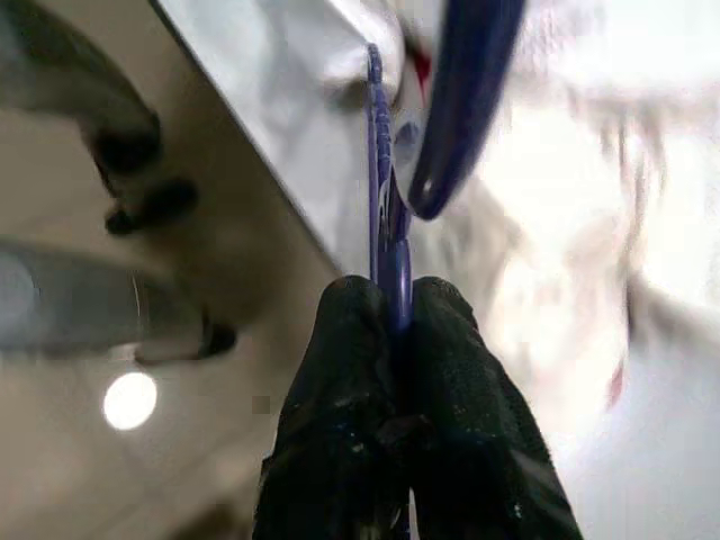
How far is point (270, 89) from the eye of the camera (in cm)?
26.0

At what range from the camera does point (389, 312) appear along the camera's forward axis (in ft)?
0.27

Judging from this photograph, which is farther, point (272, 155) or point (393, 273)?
point (272, 155)

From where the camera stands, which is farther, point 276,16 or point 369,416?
point 276,16

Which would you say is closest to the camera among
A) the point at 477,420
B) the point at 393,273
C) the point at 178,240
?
the point at 477,420

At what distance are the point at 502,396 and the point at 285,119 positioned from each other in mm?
229

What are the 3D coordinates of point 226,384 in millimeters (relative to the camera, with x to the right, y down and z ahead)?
(-252, 224, 856)

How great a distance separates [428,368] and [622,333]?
18.3cm

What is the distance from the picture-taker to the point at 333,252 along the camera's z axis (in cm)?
24.8

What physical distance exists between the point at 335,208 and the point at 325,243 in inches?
0.83

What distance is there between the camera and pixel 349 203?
256 millimetres

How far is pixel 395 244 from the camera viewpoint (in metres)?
0.09

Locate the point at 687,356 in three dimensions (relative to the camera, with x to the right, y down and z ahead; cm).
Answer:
(15.9, 4.4, 22.0)

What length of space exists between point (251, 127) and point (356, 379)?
219mm

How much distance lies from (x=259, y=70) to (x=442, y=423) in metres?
0.25

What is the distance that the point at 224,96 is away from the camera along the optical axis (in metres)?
0.25

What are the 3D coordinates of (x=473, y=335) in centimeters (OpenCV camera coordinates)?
(1.8, 1.2, 7.4)

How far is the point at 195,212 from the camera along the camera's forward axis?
89.1 centimetres

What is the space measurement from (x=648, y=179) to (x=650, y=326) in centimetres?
7.1

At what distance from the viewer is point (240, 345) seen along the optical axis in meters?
0.87

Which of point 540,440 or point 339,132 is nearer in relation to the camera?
point 540,440

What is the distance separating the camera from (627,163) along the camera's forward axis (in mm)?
217

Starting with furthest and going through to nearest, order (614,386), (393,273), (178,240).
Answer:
(178,240) → (614,386) → (393,273)
